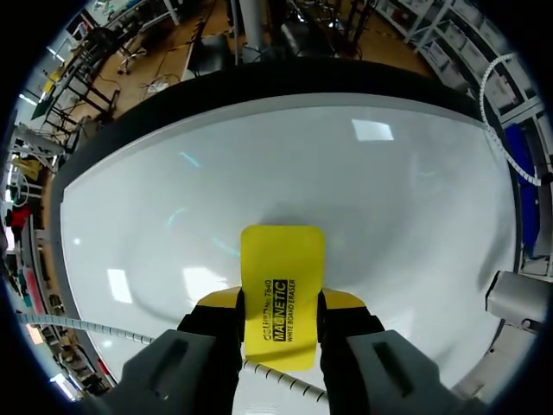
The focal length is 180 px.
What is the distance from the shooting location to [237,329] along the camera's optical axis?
0.211ft

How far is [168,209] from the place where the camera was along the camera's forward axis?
13.2 centimetres

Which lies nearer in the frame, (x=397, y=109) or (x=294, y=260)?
(x=294, y=260)

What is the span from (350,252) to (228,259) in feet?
0.300

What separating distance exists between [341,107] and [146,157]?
18.8 centimetres

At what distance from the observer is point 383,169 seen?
0.432 ft

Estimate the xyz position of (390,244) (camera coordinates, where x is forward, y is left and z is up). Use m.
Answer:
(0.127, -0.090, -0.027)

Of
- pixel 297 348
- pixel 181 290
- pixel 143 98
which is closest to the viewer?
pixel 297 348

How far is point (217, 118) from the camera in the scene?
137 millimetres

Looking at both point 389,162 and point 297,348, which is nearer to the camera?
point 297,348

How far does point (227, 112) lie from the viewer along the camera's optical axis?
137 millimetres

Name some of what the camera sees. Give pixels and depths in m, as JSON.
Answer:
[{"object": "eraser", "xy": [282, 264], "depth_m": 0.094}]

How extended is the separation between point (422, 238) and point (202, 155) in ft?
0.670

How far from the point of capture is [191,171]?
0.439 feet

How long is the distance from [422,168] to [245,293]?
0.596ft

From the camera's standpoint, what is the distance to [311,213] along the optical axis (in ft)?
0.427

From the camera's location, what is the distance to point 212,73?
5.60 inches

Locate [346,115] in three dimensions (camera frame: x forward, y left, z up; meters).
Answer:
(0.135, -0.057, 0.084)
